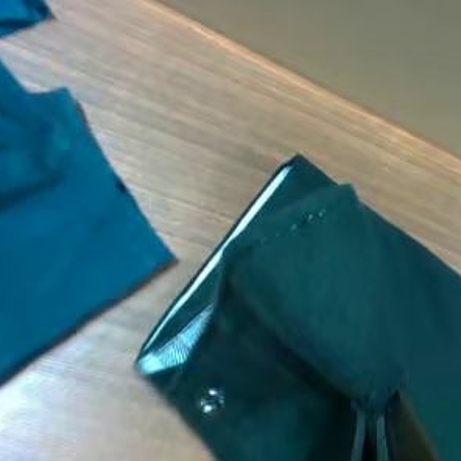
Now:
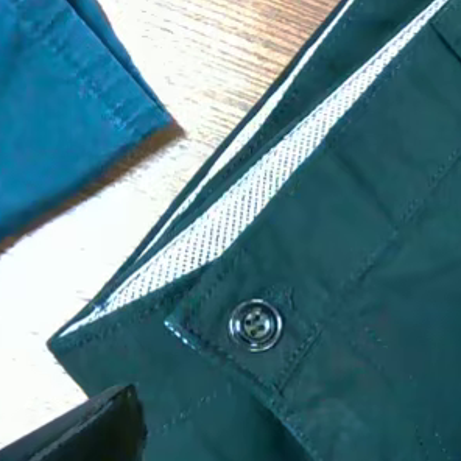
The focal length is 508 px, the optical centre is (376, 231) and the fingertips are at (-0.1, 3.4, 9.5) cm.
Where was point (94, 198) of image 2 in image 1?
[133, 298]
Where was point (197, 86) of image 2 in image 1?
[183, 236]
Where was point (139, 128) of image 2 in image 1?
[160, 260]
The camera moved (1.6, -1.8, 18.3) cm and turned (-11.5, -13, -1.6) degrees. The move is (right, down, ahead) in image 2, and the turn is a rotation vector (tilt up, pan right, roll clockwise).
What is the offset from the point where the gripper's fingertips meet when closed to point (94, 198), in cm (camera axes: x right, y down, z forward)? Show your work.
In image 1: (133, 298)
Lens distortion: small
Without the rotation = (133, 298) rotated by (11.5, 13, 1.6) degrees = (264, 189)
Disparity in x = 264 − 94 = 170 px
Pixels from centre = 264 − 376 = -112 px
Depth = (focal length × move right − pixels from centre × move ahead) / disparity = (508 × 1.6 − (-112) × 18.3) / 170 = (812.8 − (-2049.6)) / 170 = 2862.4 / 170 = 16.8 cm
Right of the camera = (x − centre x) × depth / focal length = (94 − 376) × 16.8 / 508 = -9.3 cm
Down from the camera = (y − centre y) × depth / focal length = (198 − 231) × 16.8 / 508 = -1.1 cm
Offset = (right, down, depth) − fingertips = (-9.3, -1.1, 16.8) − (-0.1, 3.4, 9.5) = (-9.2, -4.5, 7.3) cm
Between the fingers? no
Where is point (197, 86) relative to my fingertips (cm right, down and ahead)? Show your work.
In image 1: (183, 236)
Lens distortion: small
Without the rotation = (183, 236) rotated by (11.5, 13, 1.6) degrees = (306, 131)
Disparity in x = 306 − 197 = 109 px
Pixels from centre = 306 − 376 = -70 px
Depth = (focal length × move right − pixels from centre × move ahead) / disparity = (508 × 1.6 − (-70) × 18.3) / 109 = (812.8 − (-1281)) / 109 = 2093.8 / 109 = 19.2 cm
Right of the camera = (x − centre x) × depth / focal length = (197 − 376) × 19.2 / 508 = -6.8 cm
Down from the camera = (y − centre y) × depth / focal length = (86 − 231) × 19.2 / 508 = -5.5 cm
Offset = (right, down, depth) − fingertips = (-6.8, -5.5, 19.2) − (-0.1, 3.4, 9.5) = (-6.7, -8.9, 9.7) cm
Between the fingers? no
